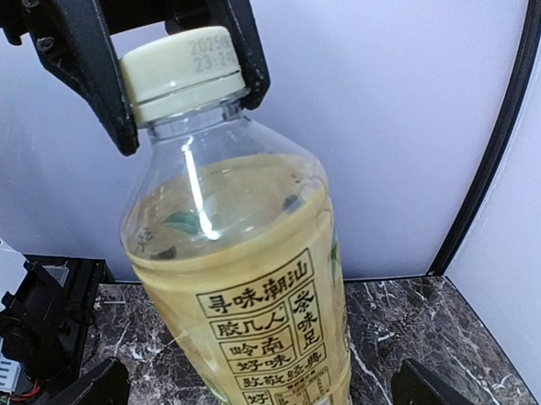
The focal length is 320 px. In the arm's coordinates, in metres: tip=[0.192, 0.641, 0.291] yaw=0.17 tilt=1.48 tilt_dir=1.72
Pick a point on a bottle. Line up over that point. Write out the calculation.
Bottle: at (227, 231)
Where the gripper would land: (262, 380)
Gap right in the image ≈ -0.018 m
Gap up in the image ≈ -0.002 m
Image right, in the arm's axes = (cos(yaw), sin(yaw)) = (cos(0.17), sin(0.17)) = (0.986, 0.169)
Image up, in the arm's axes = (-sin(yaw), cos(yaw)) = (-0.169, 0.986)
Move = gap right × image right + gap up × image up = -0.018 × (0.986, 0.169) + (-0.002) × (-0.169, 0.986) = (-0.017, -0.005) m
New position = tip + move = (0.192, 0.641) + (-0.017, -0.005) = (0.175, 0.636) m
Distance to move = √((-0.017)² + (-0.005)²) = 0.018 m
Lined up before moving (within 0.02 m)? 0.018 < 0.02, so yes
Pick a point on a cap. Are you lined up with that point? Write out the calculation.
Cap: at (189, 69)
Where the gripper would land: (262, 380)
Gap right in the image ≈ -0.031 m
Gap up in the image ≈ 0.011 m
Image right, in the arm's axes = (cos(yaw), sin(yaw)) = (cos(0.17), sin(0.17)) = (0.986, 0.169)
Image up, in the arm's axes = (-sin(yaw), cos(yaw)) = (-0.169, 0.986)
Move = gap right × image right + gap up × image up = -0.031 × (0.986, 0.169) + 0.011 × (-0.169, 0.986) = (-0.032, 0.006) m
New position = tip + move = (0.192, 0.641) + (-0.032, 0.006) = (0.160, 0.647) m
Distance to move = √((-0.032)² + 0.006²) = 0.033 m
Lined up (within 0.02 m)? 0.033 ≥ 0.02, so no
